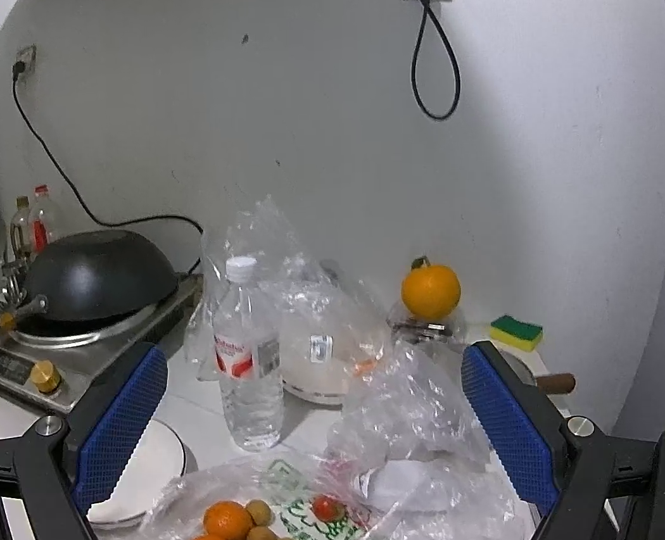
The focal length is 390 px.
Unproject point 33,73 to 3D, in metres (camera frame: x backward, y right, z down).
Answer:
(-0.695, -0.779, -0.495)

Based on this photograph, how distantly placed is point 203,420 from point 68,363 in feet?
0.66

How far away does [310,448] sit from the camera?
1.410 feet

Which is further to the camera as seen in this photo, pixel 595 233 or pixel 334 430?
pixel 595 233

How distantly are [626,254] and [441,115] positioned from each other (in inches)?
18.11

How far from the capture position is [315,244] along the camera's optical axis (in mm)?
712

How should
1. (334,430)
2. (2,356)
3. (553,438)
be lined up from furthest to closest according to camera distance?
(2,356), (334,430), (553,438)

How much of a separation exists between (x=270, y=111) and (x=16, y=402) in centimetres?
65.5

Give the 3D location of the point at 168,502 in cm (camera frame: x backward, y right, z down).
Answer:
(-28.3, -14.2, 21.4)

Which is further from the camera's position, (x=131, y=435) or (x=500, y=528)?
(x=500, y=528)

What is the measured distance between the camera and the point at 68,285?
508 millimetres

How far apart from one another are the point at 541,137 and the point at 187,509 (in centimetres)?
72.6

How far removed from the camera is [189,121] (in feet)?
2.22

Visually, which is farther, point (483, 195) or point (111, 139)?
point (111, 139)

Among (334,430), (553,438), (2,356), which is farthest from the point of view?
(2,356)

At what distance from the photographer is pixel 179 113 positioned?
26.58 inches

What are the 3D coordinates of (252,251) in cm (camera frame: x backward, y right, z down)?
(-54.8, -11.4, -2.6)

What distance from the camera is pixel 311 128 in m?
0.65

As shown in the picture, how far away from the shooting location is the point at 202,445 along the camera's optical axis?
16.60 inches

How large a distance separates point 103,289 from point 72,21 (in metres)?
0.69

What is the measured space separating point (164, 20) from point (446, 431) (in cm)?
83.1

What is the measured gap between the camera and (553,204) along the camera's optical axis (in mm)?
611

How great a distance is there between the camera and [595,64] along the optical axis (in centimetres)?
51.1
